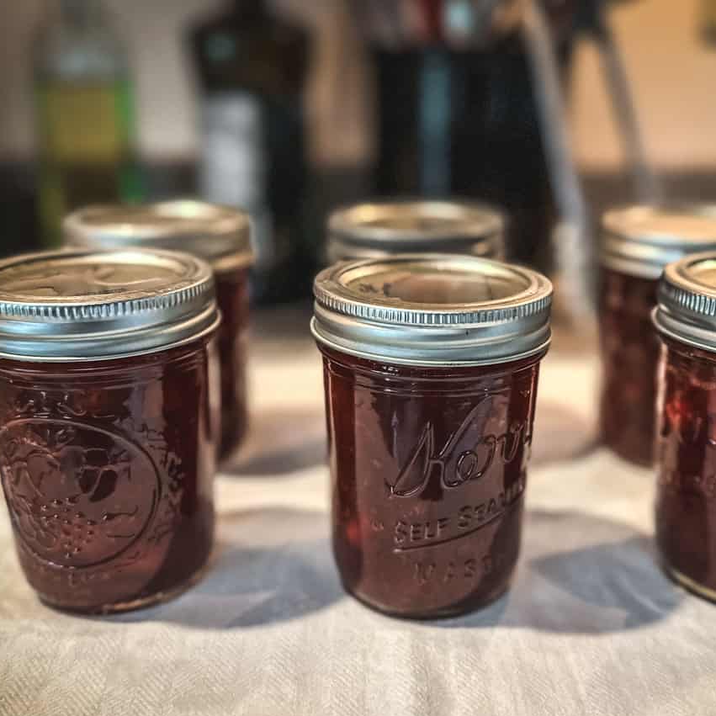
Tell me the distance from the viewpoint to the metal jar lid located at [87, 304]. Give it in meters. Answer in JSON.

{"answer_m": 0.399}

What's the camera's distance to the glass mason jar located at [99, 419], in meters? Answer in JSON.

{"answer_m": 0.408}

